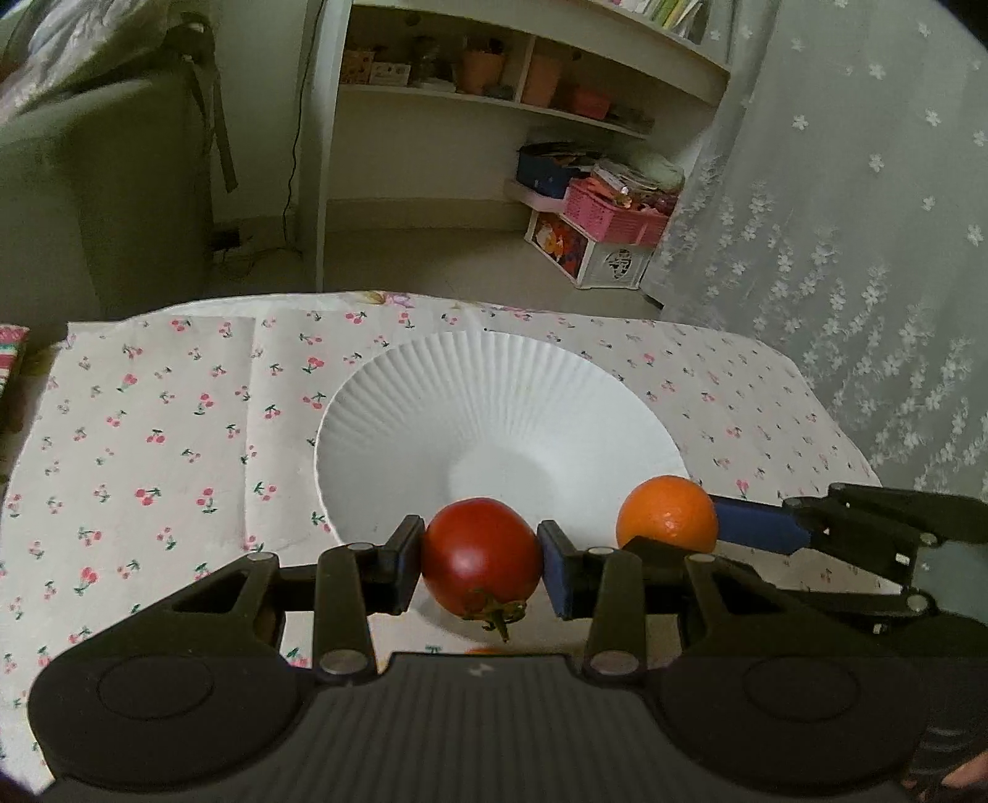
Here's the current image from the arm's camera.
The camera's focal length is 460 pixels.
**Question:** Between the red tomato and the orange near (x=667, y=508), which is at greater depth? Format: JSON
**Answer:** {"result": "orange"}

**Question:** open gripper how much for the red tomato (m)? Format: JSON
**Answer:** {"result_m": 0.037}

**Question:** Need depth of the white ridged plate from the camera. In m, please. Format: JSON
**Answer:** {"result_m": 0.285}

